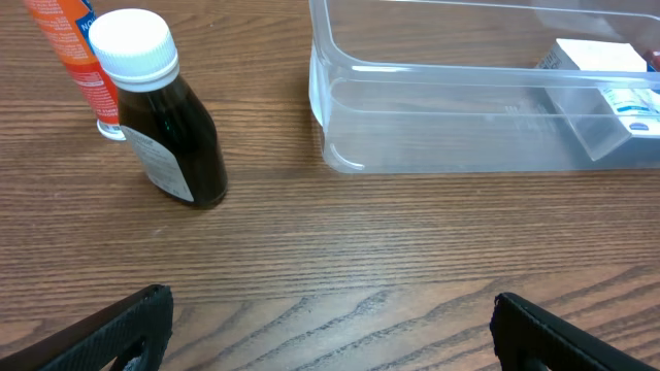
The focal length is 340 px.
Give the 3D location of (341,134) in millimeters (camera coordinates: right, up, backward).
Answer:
(6, 33, -209)

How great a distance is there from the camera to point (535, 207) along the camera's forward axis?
242 millimetres

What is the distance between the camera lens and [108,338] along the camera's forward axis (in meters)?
0.07

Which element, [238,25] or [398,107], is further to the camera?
[238,25]

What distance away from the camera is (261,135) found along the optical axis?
0.825 feet

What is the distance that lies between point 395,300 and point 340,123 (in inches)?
4.29

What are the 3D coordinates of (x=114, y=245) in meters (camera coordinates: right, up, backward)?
(-0.126, -0.034, -0.194)

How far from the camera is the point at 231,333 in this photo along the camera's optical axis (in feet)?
0.57

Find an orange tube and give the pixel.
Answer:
(76,62)

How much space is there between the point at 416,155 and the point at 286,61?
0.501 ft

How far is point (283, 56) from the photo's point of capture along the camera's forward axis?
12.05 inches

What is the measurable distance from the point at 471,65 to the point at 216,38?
0.25 meters

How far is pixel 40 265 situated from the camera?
7.22 inches

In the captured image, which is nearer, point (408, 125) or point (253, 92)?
point (408, 125)

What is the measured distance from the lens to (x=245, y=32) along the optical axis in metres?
0.32

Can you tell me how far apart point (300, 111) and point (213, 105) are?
0.07 m

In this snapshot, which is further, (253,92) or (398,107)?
(253,92)

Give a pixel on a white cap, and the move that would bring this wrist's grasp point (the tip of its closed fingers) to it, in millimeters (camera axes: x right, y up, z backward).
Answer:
(134, 47), offset (-74, 87, -32)

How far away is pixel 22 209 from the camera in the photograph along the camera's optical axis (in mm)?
200
